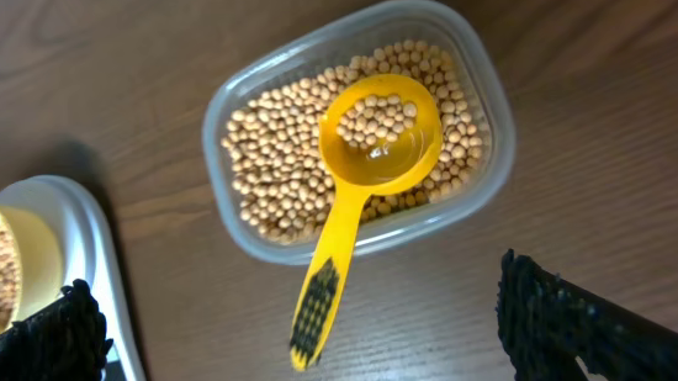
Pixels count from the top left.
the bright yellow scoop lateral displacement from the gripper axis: right: 5.1 centimeters
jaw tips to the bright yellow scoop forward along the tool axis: 12.7 centimeters
